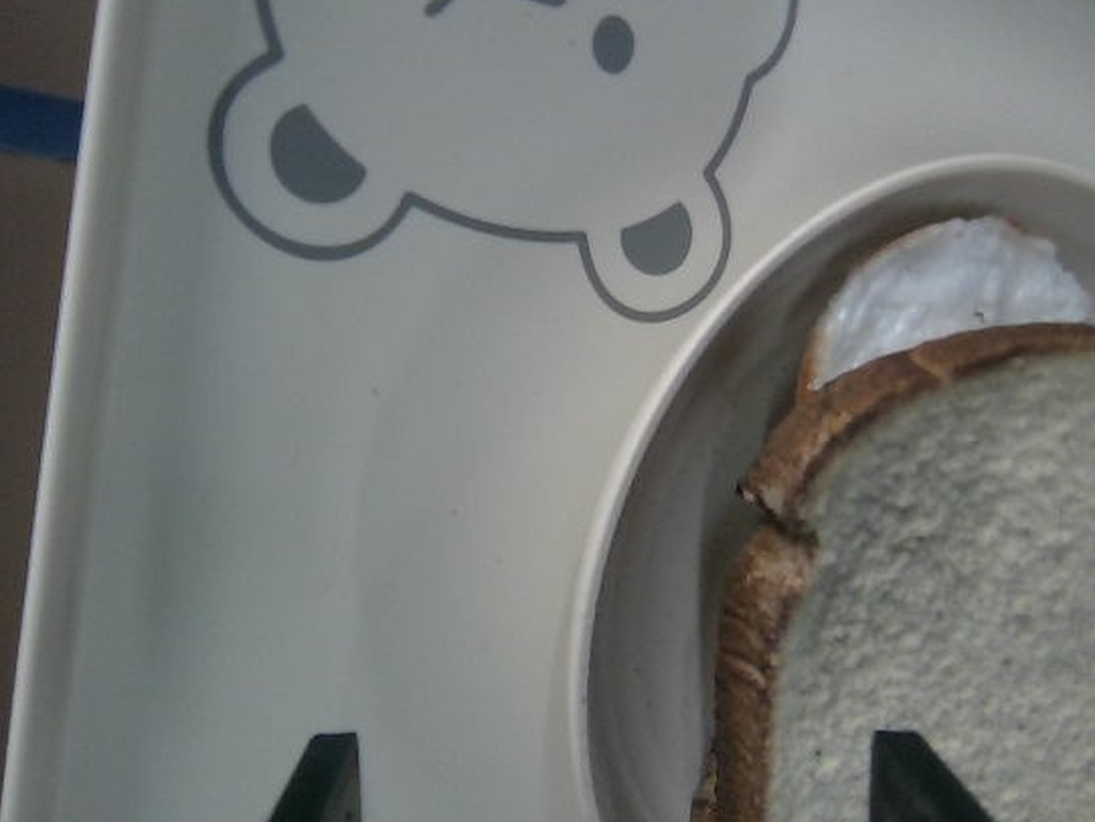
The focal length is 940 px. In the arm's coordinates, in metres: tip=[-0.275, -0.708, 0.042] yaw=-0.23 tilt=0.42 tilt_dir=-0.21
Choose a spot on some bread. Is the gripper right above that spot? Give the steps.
Bread: pixel (956, 576)
Spot straight below the gripper: (525, 691)
Offset right in the picture ≈ 0.071 m
Offset up in the picture ≈ 0.026 m
Picture right, in the arm's axes = (cos(yaw), sin(yaw)) = (cos(-0.23), sin(-0.23)) = (0.974, -0.228)
Picture up, in the arm's axes = (-sin(yaw), cos(yaw)) = (0.228, 0.974)
Move = offset right × picture right + offset up × picture up = 0.071 × (0.974, -0.228) + 0.026 × (0.228, 0.974) = (0.075, 0.009) m
New position = tip + move = (-0.275, -0.708) + (0.075, 0.009) = (-0.200, -0.699) m
Length of the move = √(0.075² + 0.009²) = 0.076 m
Lined up (within 0.02 m)? 0.076 ≥ 0.02, so no
